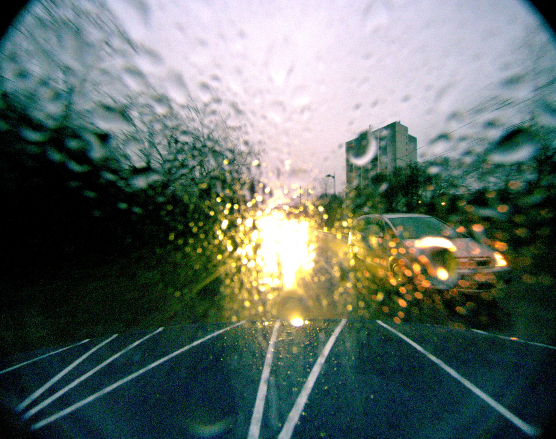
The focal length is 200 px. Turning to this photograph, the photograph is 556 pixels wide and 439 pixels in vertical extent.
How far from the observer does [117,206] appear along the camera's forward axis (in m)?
7.80

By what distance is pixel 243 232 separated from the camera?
21942mm

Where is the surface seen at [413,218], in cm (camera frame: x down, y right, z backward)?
(-53, 2606, -3799)

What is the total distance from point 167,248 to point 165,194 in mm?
5440

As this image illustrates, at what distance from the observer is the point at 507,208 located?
2591 cm

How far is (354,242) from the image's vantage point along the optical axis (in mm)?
6274

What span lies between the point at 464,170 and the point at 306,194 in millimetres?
21307

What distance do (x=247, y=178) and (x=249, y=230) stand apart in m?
6.80

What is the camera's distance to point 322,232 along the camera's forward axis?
23293 millimetres

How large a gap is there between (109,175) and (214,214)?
19.5 m

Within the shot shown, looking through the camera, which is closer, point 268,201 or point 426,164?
point 426,164

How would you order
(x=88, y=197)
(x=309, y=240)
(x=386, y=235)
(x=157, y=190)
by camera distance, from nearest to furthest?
(x=386, y=235) < (x=88, y=197) < (x=157, y=190) < (x=309, y=240)

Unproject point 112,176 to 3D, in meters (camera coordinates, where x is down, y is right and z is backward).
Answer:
(-1.76, -6.48, -7.58)

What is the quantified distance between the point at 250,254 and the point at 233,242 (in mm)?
4560

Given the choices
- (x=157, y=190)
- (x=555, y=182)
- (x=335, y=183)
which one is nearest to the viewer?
(x=157, y=190)

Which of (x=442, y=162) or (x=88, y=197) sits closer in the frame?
(x=88, y=197)

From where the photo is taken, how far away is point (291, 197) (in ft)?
181

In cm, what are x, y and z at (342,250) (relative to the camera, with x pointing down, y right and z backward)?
(111, 245, -752)

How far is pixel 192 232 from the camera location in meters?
13.0

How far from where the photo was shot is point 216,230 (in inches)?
684

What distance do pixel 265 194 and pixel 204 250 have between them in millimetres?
48540

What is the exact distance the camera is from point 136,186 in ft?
37.5
